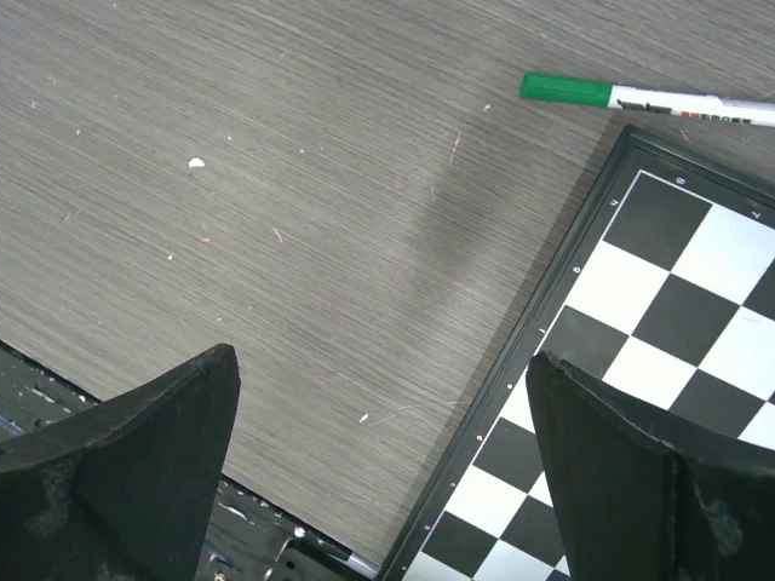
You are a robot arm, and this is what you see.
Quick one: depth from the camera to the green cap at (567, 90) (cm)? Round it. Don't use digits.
Twenty-four centimetres.
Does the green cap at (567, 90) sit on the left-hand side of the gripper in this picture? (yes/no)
No.
